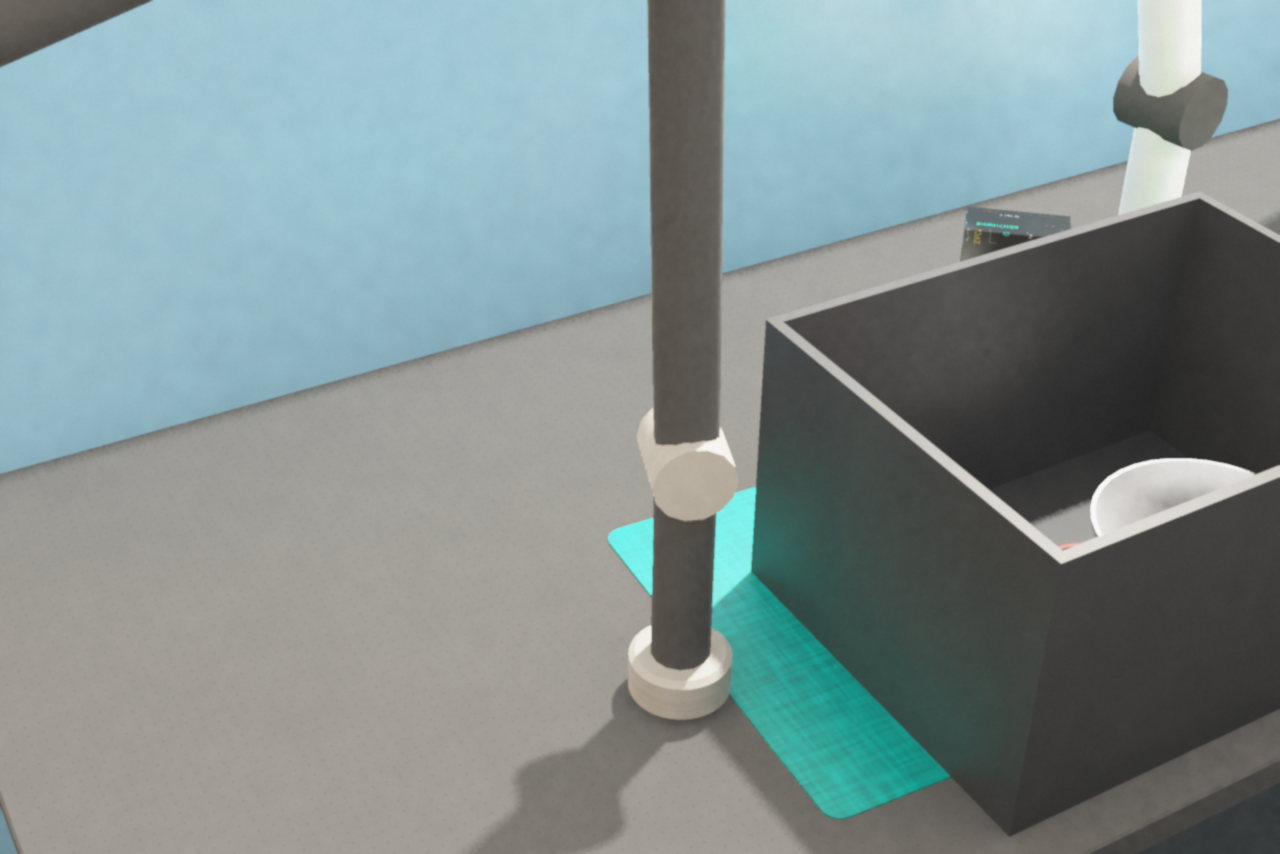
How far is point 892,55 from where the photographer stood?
1.654 meters

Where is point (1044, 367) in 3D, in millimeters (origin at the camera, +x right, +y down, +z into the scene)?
(313, -46, 1350)

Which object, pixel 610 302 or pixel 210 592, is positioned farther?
pixel 610 302

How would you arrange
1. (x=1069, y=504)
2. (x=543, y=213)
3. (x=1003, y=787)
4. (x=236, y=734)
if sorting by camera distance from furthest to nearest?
(x=543, y=213) > (x=1069, y=504) > (x=236, y=734) > (x=1003, y=787)

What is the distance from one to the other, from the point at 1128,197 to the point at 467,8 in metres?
0.648

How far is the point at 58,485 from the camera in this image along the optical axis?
1391mm

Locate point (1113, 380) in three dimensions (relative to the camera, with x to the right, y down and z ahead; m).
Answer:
(0.380, -0.037, 1.403)

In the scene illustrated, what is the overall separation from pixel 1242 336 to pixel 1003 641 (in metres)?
0.435

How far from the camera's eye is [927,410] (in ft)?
4.283

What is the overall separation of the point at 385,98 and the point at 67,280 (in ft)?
0.942

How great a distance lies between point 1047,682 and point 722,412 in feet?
1.696

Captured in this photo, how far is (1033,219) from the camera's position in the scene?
143.0cm

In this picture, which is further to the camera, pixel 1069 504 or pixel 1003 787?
pixel 1069 504

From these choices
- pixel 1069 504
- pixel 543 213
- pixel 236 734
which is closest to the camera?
pixel 236 734

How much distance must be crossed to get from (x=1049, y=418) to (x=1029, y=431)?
2.0cm

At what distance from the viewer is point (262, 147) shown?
1374 millimetres

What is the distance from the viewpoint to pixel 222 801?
1.115 m

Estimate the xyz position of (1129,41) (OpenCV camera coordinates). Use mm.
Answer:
(506, -399, 1807)

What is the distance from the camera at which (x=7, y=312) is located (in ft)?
4.386

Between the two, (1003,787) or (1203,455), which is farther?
(1203,455)

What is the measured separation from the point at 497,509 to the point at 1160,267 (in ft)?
1.806

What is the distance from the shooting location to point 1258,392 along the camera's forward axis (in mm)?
1343

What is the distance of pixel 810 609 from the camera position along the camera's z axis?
1.243m
